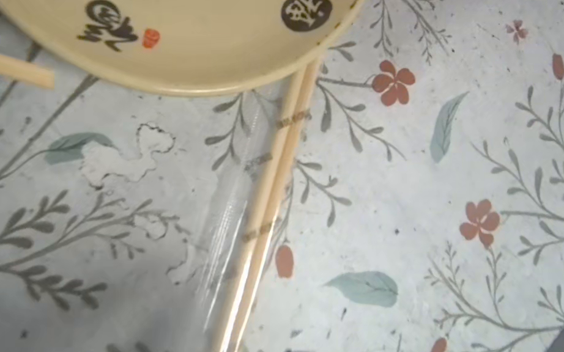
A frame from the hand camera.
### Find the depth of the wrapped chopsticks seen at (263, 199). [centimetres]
14.0

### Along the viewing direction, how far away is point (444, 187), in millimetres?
172

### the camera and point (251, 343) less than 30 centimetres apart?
Yes.

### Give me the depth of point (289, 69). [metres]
0.132

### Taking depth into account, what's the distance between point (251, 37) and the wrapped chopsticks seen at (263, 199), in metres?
0.051

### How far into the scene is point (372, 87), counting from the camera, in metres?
0.160

